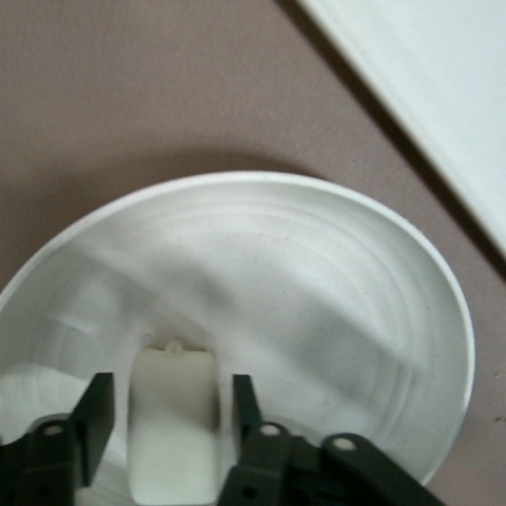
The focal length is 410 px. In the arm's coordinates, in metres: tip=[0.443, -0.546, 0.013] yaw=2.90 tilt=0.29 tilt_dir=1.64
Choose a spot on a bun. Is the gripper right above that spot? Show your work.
Bun: pixel (172, 421)
Where the gripper would land: (171, 412)
Offset right in the picture ≈ 0.000 m
Offset up in the picture ≈ 0.007 m, ignoring height (the point only appears below the landing spot because of the viewpoint)
Picture right, in the arm's axes = (cos(yaw), sin(yaw)) = (cos(2.90), sin(2.90)) = (-0.971, 0.239)
Picture up, in the arm's axes = (-sin(yaw), cos(yaw)) = (-0.239, -0.971)
Move = offset right × picture right + offset up × picture up = 0.000 × (-0.971, 0.239) + 0.007 × (-0.239, -0.971) = (-0.002, -0.007) m
New position = tip + move = (0.443, -0.546) + (-0.002, -0.007) = (0.441, -0.553) m
Distance to move = √((-0.002)² + (-0.007)²) = 0.007 m
Lined up (within 0.02 m)? 0.007 < 0.02, so yes
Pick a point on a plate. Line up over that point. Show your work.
Plate: pixel (278, 275)
Where the gripper would land: (171, 412)
Offset right in the picture ≈ 0.045 m
Offset up in the picture ≈ 0.050 m
Picture right, in the arm's axes = (cos(yaw), sin(yaw)) = (cos(2.90), sin(2.90)) = (-0.971, 0.239)
Picture up, in the arm's axes = (-sin(yaw), cos(yaw)) = (-0.239, -0.971)
Move = offset right × picture right + offset up × picture up = 0.045 × (-0.971, 0.239) + 0.050 × (-0.239, -0.971) = (-0.056, -0.038) m
New position = tip + move = (0.443, -0.546) + (-0.056, -0.038) = (0.387, -0.584) m
Distance to move = √((-0.056)² + (-0.038)²) = 0.068 m
Lined up to begin with (within 0.02 m)? 0.068 ≥ 0.02, so no
